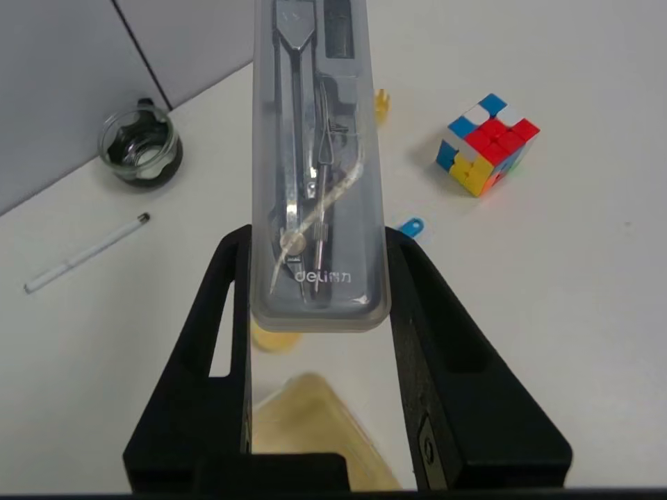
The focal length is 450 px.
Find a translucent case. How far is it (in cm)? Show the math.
Position in the image: (319, 271)
Endpoints: (253, 165), (379, 165)
Span in pixels = 379 - 253 = 126 px
Actual span: about 2.5 cm
Depth = focal length * actual span / span in pixels = 450 * 2.5 / 126 = 8.9 cm
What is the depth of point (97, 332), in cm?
43.3
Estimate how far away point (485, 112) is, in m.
0.393
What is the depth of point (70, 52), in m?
0.392
